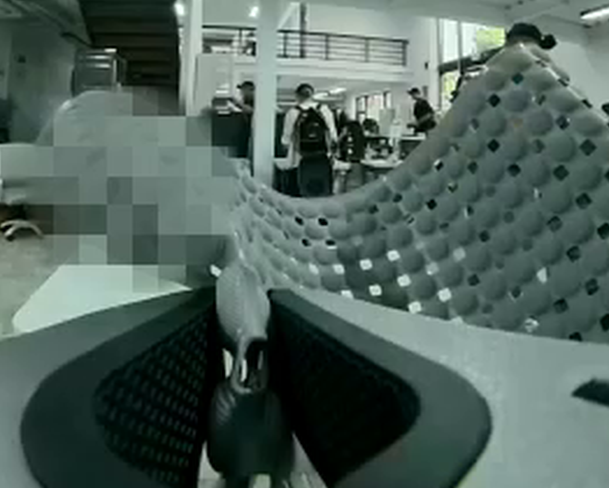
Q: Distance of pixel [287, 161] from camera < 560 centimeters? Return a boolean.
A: True
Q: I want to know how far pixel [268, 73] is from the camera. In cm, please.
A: The depth is 338.9 centimeters.
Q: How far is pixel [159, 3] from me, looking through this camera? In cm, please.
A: Maybe 325.1 centimeters.
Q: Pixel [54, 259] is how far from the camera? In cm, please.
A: I'd estimate 250.2 centimeters.
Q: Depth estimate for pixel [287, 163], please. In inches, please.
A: Depth: 139.4 inches.
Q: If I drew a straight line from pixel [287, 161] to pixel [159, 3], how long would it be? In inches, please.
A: Looks like 99.3 inches.
